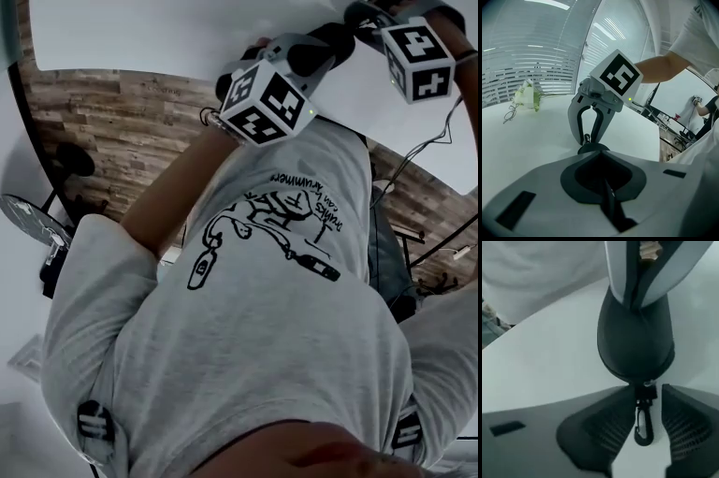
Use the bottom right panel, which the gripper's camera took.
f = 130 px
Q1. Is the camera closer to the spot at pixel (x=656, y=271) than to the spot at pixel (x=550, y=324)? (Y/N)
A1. Y

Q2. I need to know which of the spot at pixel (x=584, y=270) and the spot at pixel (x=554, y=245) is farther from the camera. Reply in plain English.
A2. Measured from the camera, the farther of the spot at pixel (x=584, y=270) and the spot at pixel (x=554, y=245) is the spot at pixel (x=584, y=270).

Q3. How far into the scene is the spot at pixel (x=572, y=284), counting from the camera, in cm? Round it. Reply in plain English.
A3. The camera is separated from the spot at pixel (x=572, y=284) by 26 centimeters.

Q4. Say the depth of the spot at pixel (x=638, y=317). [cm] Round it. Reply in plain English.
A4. The spot at pixel (x=638, y=317) appears at a camera distance of 9 centimeters.

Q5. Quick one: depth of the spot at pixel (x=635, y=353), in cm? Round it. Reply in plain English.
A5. The spot at pixel (x=635, y=353) lies at roughly 10 centimeters from the camera.

